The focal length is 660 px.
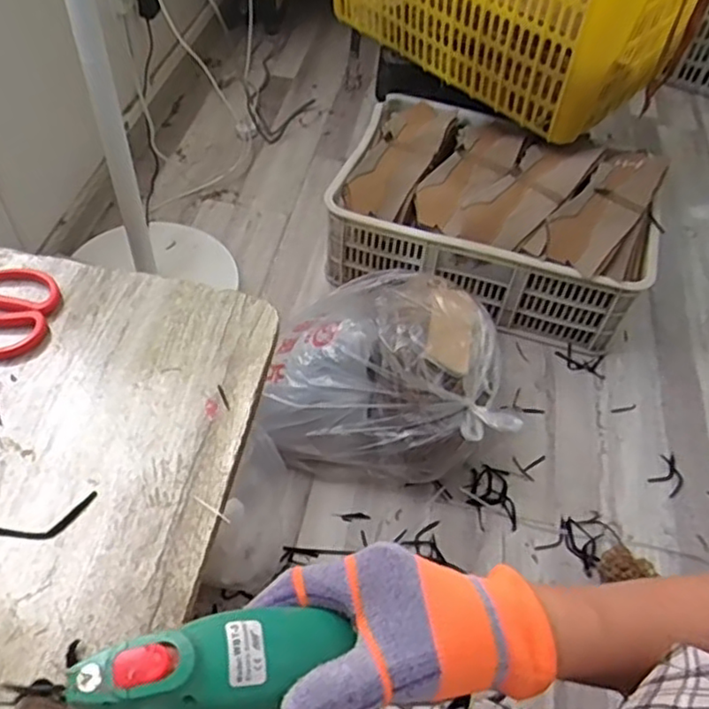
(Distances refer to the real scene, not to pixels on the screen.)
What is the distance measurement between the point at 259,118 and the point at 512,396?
1070mm

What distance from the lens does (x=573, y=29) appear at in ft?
3.670

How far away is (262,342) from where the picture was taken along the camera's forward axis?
1.950ft

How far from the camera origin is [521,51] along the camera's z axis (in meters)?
1.219

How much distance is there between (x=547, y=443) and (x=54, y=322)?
0.871 m

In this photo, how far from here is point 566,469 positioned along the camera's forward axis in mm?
1152

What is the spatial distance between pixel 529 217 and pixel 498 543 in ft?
1.905

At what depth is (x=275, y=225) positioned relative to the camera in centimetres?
151.4

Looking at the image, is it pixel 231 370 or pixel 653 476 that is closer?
pixel 231 370

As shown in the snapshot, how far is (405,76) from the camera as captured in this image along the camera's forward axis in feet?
5.039

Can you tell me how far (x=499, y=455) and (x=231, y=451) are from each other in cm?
71.8

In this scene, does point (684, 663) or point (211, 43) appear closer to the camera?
point (684, 663)

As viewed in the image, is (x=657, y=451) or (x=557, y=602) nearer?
(x=557, y=602)

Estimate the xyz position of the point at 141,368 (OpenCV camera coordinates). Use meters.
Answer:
(-0.184, 0.012, 0.574)

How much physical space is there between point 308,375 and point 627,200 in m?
0.716

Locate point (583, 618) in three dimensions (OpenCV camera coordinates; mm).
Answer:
(115, 133, 334)

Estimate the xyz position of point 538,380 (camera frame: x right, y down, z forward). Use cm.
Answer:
(35.3, 5.0, 127.3)

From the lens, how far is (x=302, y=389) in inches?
39.38

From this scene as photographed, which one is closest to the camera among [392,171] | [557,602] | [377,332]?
[557,602]

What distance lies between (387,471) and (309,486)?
0.136 metres

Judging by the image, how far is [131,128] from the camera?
161.3 cm

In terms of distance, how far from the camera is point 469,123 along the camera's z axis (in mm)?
1464

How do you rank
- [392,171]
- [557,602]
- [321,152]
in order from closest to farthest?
[557,602], [392,171], [321,152]
